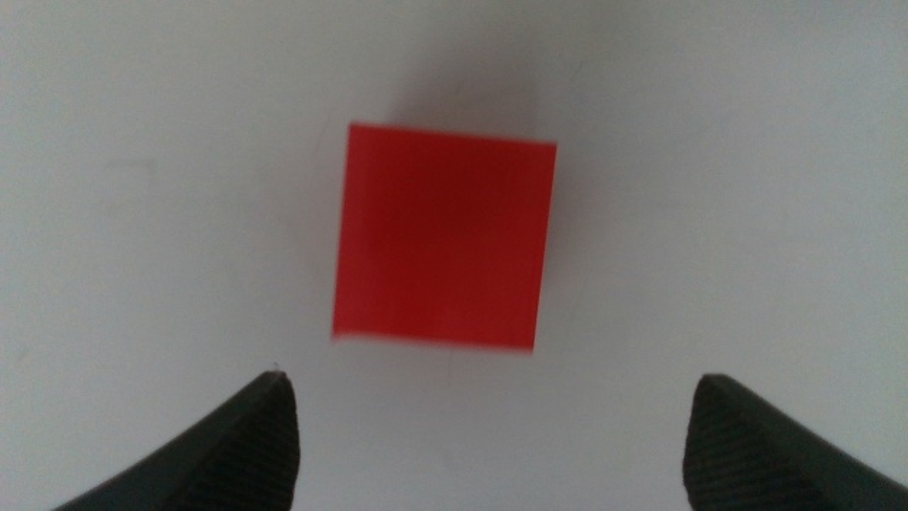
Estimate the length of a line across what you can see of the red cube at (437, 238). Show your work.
Real size: about 5.0 cm
Endpoints: (339, 230), (544, 248)
Size in the image = sqrt((544 - 339)^2 + (248 - 230)^2) = 206 px
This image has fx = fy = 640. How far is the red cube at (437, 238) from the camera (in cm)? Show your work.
Distance = focal length * real size / size in the image = 640 * 5.0 / 206 = 15.5 cm
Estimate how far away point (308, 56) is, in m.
0.192
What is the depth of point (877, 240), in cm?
20.3
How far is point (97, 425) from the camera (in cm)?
20.7
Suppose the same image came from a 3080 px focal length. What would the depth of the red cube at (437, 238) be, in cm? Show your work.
Distance = focal length * real size / size in the image = 3080 * 5.0 / 206 = 74.8 cm
